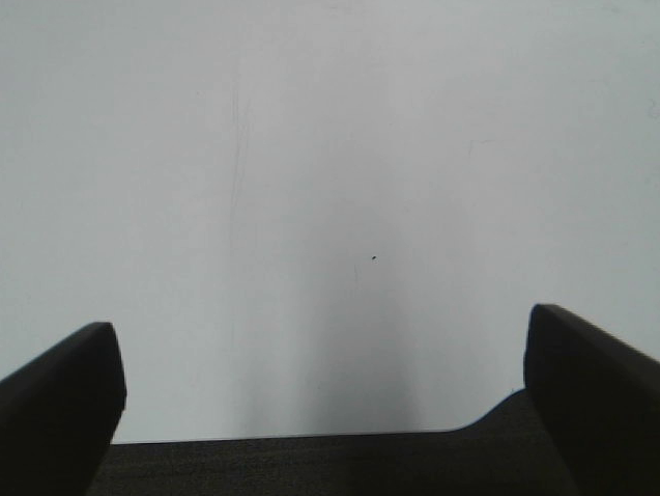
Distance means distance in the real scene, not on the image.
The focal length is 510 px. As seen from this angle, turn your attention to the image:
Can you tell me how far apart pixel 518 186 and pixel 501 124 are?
1.96 inches

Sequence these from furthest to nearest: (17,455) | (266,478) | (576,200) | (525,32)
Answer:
(525,32) > (576,200) > (266,478) > (17,455)

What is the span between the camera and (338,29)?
39.3cm

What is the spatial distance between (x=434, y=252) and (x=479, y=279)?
3.3cm

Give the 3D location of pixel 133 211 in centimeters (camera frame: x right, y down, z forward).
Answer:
(-13.2, -2.5, 34.4)

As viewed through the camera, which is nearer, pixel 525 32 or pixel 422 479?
pixel 422 479

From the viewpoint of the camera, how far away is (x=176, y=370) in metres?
0.314

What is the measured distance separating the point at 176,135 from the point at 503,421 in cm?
28.5

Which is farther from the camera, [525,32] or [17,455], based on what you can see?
[525,32]

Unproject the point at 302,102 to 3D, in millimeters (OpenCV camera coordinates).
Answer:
(-21, -107, 373)

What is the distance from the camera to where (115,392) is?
11.8 cm

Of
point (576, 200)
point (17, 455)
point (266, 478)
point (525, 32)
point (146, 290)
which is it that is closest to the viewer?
point (17, 455)

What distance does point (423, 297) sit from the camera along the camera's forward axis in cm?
33.2

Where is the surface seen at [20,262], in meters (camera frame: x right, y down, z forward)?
(-0.199, 0.009, 0.332)

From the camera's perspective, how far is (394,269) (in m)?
0.337

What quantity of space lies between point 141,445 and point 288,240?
0.149m

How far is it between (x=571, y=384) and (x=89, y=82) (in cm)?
38.0

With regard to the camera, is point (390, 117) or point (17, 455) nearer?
point (17, 455)

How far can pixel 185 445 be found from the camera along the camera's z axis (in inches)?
11.98

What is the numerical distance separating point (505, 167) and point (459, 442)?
185mm

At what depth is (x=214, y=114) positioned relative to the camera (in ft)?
1.207

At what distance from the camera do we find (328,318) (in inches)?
12.83

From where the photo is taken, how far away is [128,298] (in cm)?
32.6
